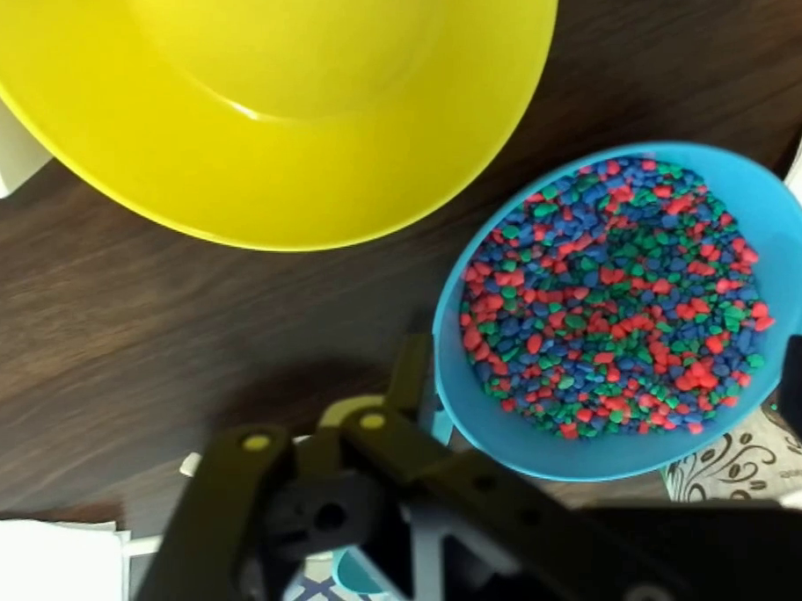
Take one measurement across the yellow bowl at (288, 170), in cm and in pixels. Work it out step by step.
Real size ~ 16.3 cm
Opposite edges: (10, 110), (525, 110)
Size in the image = 525 - 10 = 515 px
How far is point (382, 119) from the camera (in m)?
0.27
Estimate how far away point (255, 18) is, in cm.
25.2
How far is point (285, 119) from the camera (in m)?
0.27
